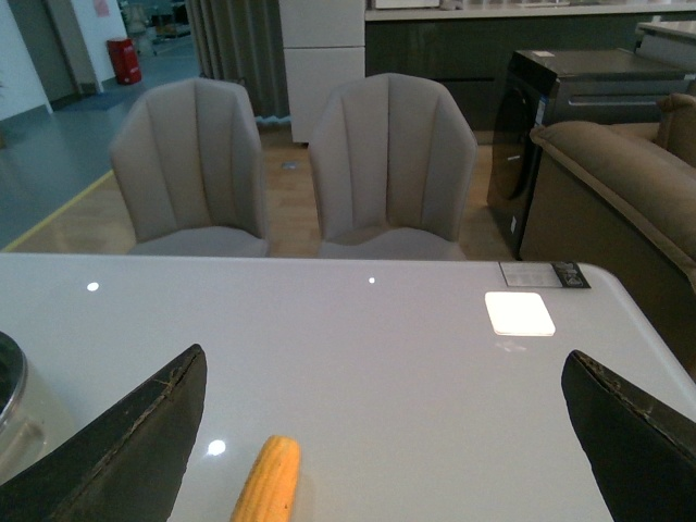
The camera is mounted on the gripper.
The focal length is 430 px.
| further back: pixel <240, 114> or pixel <374, 488> | Pixel <240, 114>. |
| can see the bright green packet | 0. |
| farther one between pixel <578, 313> and the corn at <269, 480> | Pixel <578, 313>. |
